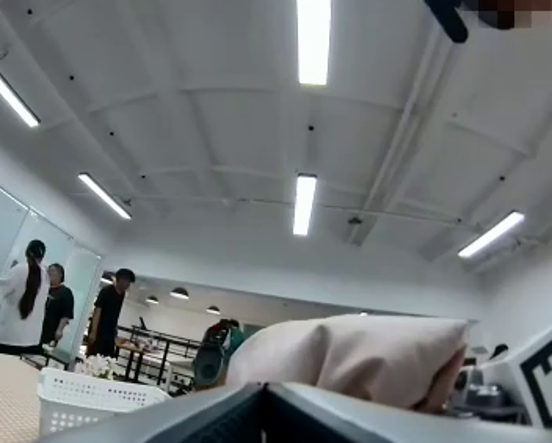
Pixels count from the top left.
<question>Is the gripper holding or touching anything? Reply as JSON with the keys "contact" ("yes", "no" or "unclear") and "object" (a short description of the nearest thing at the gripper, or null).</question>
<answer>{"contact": "unclear", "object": "pale pink-beige soft-looking item"}</answer>
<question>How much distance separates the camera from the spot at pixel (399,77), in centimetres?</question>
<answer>about 215 centimeters</answer>
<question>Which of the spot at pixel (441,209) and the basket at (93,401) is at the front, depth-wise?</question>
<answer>the basket at (93,401)</answer>
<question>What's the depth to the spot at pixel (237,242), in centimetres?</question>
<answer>about 466 centimeters</answer>
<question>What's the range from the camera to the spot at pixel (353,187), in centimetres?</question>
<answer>about 369 centimeters</answer>
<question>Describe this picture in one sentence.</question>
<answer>A tilted, low view of a large white room with long ceiling lights shows a pale pinkish soft-looking item just beyond the dark gripper, a white basket to the left, and several people standing in the background.</answer>
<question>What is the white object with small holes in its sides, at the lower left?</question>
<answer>It is a white plastic basket.</answer>
